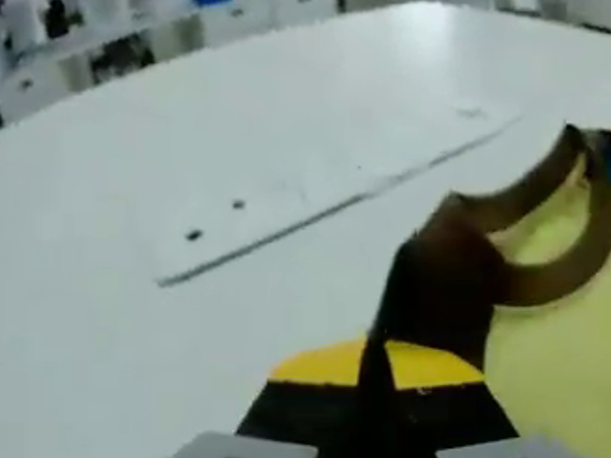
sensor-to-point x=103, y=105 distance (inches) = 21.7
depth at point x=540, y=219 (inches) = 7.2
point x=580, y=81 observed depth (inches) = 13.0
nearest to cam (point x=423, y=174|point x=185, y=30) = point x=423, y=174
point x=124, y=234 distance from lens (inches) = 10.2
